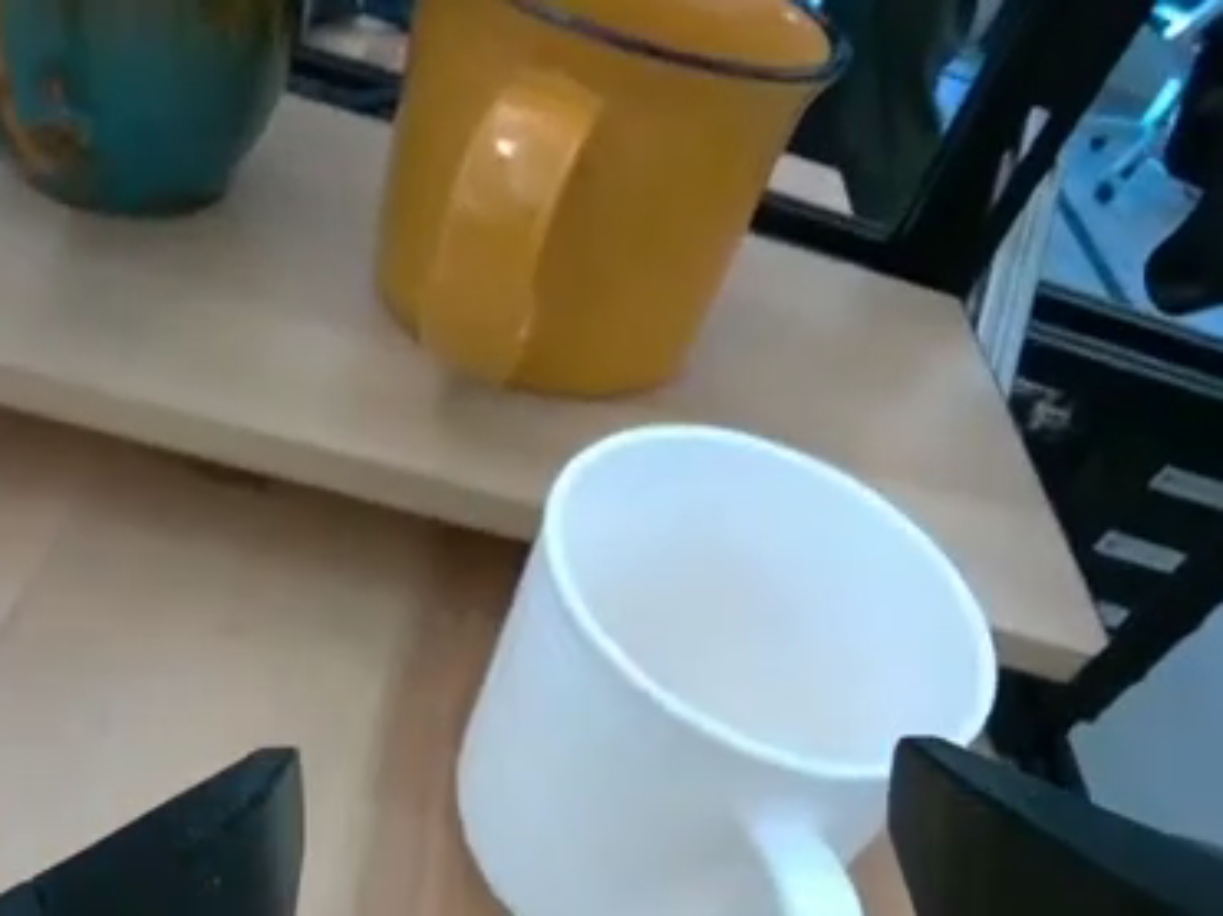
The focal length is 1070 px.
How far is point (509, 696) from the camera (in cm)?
20.7
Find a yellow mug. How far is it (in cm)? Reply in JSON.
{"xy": [598, 120], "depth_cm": 23.4}
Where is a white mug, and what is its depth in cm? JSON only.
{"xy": [743, 637], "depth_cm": 23.8}
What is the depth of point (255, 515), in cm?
30.1
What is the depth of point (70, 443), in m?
0.30
